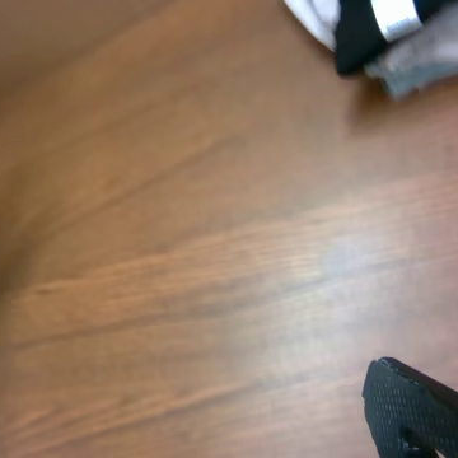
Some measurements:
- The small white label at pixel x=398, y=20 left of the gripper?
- no
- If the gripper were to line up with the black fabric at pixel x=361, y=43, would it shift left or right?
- right
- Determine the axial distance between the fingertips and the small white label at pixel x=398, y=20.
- 28.2 centimetres
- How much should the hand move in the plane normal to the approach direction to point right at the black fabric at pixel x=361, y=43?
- right by 15.7 centimetres, then up by 6.9 centimetres
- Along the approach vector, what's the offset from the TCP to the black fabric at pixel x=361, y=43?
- 30.3 centimetres
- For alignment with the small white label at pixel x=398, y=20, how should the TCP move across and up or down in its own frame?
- right by 17.4 centimetres, then up by 8.5 centimetres
